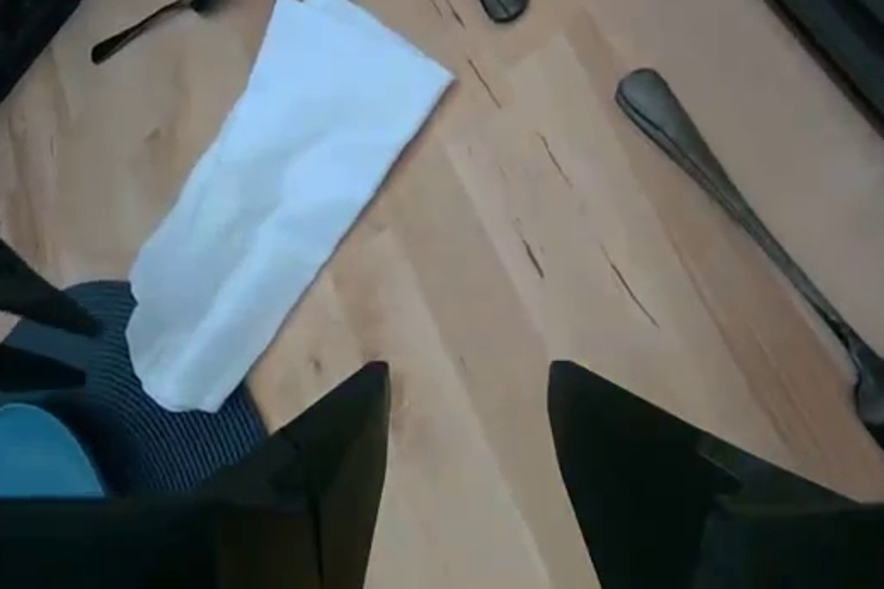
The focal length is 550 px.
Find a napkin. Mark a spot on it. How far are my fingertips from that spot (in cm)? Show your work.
Where the fingertips would meet: at (468, 379), depth ≈ 10.9 cm
Napkin: at (334, 106), depth ≈ 30.6 cm
Forward = object depth - fingertip depth = 30.6 - 10.9 = 19.7 cm
Right of the fingertips ≈ -5.5 cm
Down from the fingertips ≈ -11.8 cm
Distance = √(forward² + right² + down²) = √(19.7² + (-5.5)² + (-11.8)²) = 23.6 cm
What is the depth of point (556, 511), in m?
0.229
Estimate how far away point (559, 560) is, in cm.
22.5
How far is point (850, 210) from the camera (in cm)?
19.1
